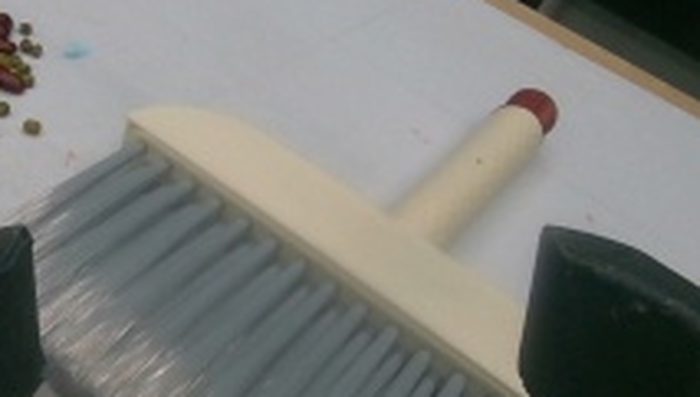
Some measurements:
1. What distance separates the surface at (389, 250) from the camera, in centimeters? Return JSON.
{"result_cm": 20}
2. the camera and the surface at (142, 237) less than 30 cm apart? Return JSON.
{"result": true}
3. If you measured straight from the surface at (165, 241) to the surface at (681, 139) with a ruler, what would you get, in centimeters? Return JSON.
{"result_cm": 31}
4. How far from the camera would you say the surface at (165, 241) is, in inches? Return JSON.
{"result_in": 7}
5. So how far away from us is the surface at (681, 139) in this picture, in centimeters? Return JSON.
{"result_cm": 40}
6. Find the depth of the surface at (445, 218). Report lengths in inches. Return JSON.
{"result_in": 9}
